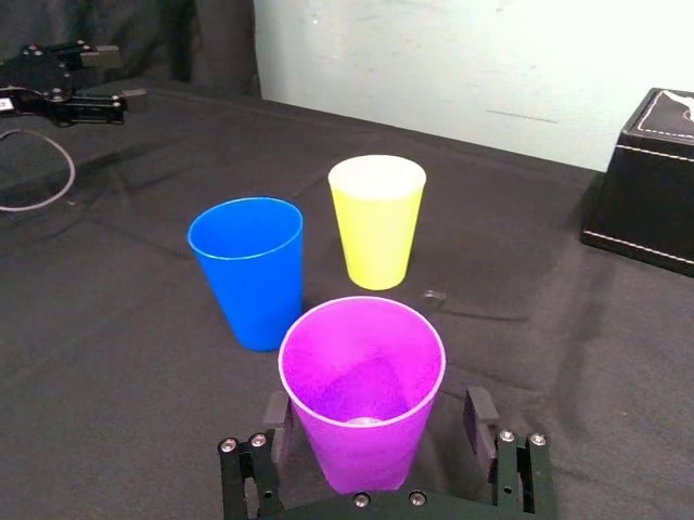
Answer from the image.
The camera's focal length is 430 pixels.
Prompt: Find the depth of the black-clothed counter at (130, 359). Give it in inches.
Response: 10.7 in

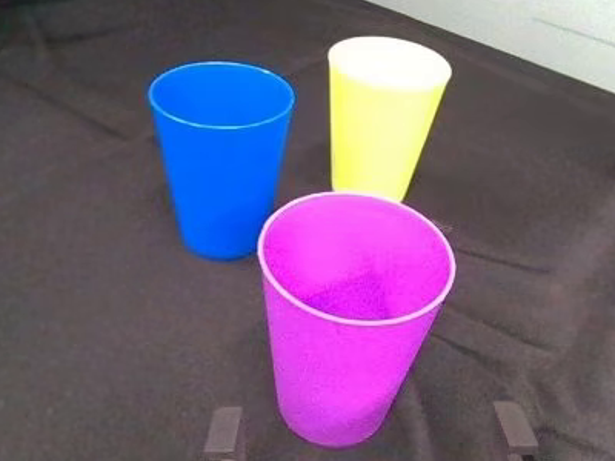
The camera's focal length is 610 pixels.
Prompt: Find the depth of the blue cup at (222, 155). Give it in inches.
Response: 10.1 in

